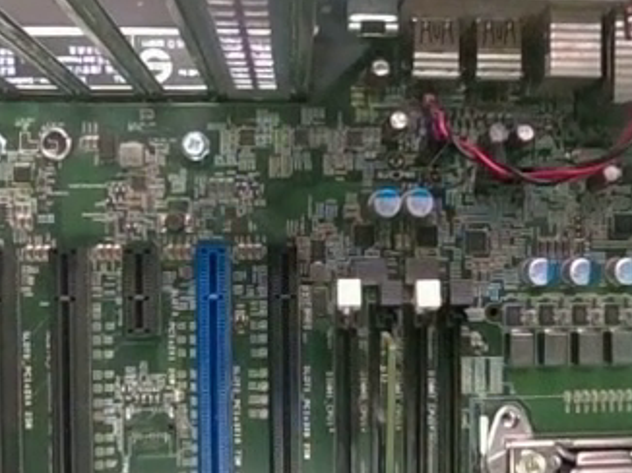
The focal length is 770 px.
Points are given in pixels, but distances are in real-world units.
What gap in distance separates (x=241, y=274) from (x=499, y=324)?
0.258 feet

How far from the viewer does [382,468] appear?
0.729 feet

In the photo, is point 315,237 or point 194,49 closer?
point 194,49

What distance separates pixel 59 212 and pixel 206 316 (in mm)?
53

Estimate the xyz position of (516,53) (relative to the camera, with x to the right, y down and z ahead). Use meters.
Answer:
(0.056, -0.051, 0.215)

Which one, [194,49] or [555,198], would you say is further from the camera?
[555,198]

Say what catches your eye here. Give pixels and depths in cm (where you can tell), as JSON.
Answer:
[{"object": "ram", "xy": [388, 468]}, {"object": "motherboard", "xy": [603, 196], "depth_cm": 23.0}]

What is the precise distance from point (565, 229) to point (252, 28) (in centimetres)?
11.9

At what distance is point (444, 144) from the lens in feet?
0.705

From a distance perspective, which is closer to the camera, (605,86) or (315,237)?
(605,86)

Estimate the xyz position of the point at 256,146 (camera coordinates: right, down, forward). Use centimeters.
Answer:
(-1.7, -2.6, 22.8)

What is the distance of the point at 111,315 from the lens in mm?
224

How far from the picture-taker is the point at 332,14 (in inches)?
8.13

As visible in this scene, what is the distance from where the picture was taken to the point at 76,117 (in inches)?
8.91

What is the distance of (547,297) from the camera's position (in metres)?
0.228

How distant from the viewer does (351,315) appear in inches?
8.44

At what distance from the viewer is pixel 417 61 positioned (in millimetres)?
214

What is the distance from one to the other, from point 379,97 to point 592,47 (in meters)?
0.061
